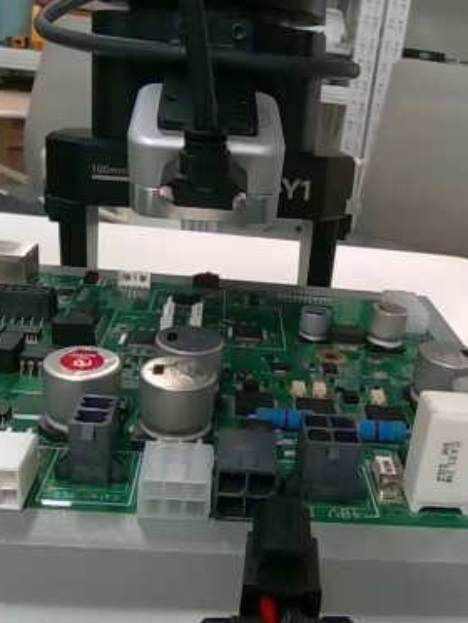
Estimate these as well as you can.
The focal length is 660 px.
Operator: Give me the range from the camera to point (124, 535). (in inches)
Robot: Roughly 4.9 in
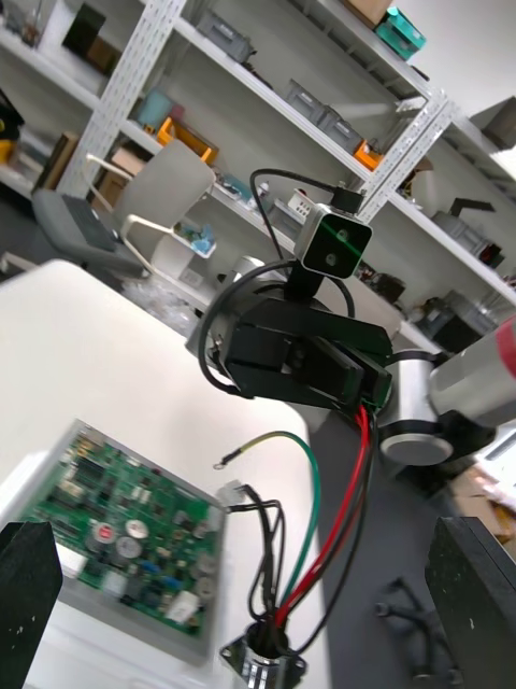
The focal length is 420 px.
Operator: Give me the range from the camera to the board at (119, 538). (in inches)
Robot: Roughly 13.9 in
